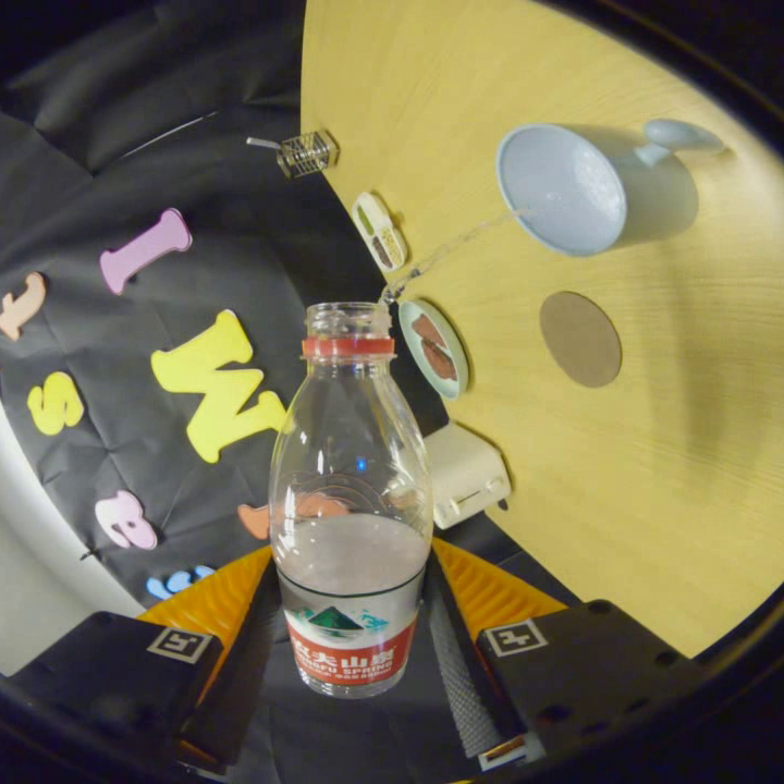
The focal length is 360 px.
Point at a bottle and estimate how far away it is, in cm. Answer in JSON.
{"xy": [351, 501], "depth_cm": 10.1}
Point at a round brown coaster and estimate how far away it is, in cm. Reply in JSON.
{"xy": [580, 339], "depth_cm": 26.4}
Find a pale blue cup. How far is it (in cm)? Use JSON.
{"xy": [576, 191], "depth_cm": 9.6}
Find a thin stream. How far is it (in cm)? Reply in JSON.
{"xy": [451, 248], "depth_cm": 39.8}
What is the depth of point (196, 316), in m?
0.816
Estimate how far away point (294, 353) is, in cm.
82.7
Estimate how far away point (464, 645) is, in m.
0.067
